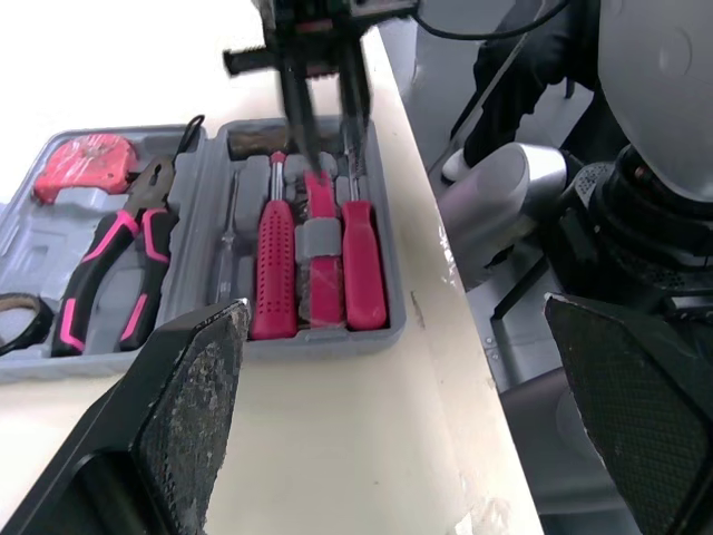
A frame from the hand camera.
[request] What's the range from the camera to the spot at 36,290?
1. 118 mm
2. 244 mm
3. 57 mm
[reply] 2. 244 mm
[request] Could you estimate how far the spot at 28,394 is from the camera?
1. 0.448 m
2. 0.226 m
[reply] 2. 0.226 m
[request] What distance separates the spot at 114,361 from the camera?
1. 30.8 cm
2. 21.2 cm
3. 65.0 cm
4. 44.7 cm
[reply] 2. 21.2 cm
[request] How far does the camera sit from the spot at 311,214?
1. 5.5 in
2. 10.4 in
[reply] 2. 10.4 in
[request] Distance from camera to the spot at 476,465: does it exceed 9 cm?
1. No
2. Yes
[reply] 2. Yes
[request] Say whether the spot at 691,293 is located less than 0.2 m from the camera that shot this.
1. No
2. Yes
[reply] 1. No
